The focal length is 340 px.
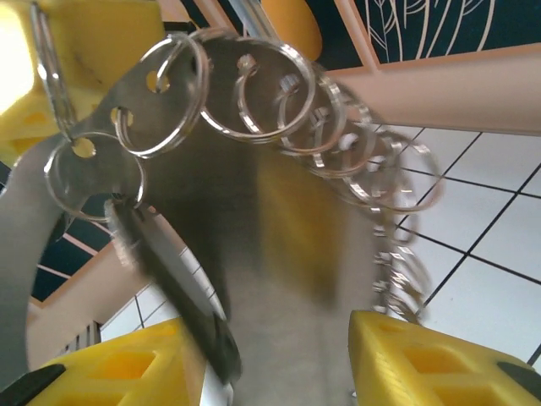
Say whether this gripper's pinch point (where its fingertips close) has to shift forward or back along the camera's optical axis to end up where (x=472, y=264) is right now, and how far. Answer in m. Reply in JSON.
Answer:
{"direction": "forward", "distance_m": 0.267}

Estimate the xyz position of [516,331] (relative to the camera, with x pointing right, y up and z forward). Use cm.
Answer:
(22.0, -11.1, 29.5)

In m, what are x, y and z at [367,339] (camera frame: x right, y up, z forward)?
(0.022, -0.031, 0.077)

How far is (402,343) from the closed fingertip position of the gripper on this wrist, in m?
0.035

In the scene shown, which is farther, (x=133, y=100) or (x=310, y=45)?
(x=310, y=45)

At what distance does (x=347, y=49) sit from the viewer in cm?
62.0

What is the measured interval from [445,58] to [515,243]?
28.5 centimetres

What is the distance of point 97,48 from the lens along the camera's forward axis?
2.55 inches

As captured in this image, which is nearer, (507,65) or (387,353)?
(387,353)

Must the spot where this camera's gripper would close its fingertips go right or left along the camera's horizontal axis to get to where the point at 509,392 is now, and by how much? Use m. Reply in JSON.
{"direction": "right", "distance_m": 0.037}

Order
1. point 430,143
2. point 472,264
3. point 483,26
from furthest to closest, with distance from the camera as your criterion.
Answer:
point 430,143 → point 483,26 → point 472,264

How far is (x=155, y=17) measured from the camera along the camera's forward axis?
82 millimetres

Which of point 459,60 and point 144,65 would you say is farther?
point 459,60

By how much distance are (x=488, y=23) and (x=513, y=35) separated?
3.3cm

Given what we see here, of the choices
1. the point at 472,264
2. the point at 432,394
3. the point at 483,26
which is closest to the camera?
the point at 432,394

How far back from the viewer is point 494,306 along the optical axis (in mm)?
319

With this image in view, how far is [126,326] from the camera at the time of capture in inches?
25.97

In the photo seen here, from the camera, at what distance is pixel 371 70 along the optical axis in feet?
2.004

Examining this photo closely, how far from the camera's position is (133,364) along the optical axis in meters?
0.072

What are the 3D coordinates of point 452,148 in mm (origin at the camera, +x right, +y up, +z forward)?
(275, 88, 500)

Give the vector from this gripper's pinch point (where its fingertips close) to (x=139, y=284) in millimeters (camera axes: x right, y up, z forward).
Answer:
(-311, -149, 690)

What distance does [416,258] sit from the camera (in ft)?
1.327

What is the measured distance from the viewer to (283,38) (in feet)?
2.457

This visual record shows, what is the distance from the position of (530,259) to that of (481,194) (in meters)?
0.108

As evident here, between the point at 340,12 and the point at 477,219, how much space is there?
0.409 meters

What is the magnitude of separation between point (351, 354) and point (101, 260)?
75.3cm

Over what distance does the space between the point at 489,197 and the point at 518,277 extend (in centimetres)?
11.8
